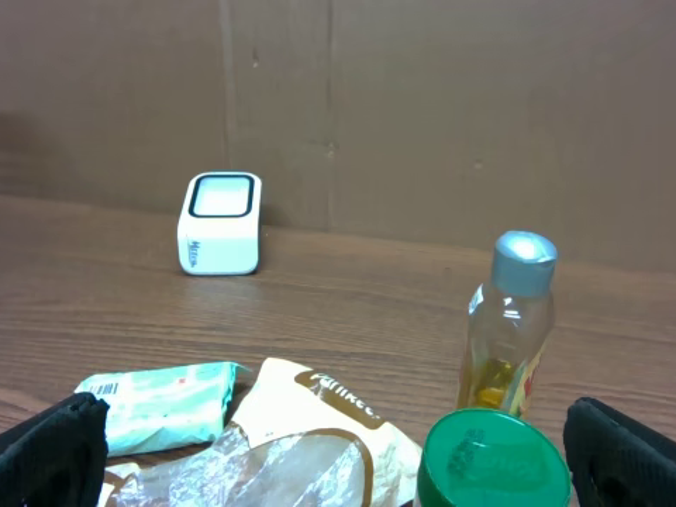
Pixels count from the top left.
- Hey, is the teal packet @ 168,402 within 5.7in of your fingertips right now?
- no
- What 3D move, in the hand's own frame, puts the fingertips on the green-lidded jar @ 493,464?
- right: 2.6in, down: 4.0in, forward: 3.0in
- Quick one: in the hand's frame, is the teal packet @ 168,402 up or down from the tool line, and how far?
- down: 6.0in
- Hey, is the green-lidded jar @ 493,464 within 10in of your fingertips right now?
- yes
